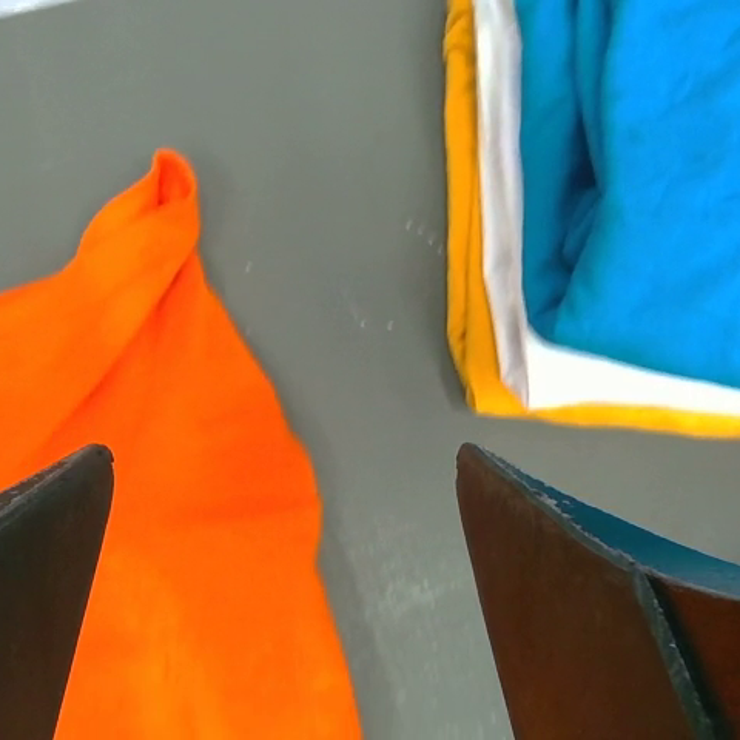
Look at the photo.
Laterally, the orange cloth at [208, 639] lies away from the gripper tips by 3.1 centimetres left.
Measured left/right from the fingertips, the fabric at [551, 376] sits 9.6 centimetres right.
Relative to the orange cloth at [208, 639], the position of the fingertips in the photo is higher.
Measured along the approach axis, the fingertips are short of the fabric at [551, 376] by 6.1 centimetres.
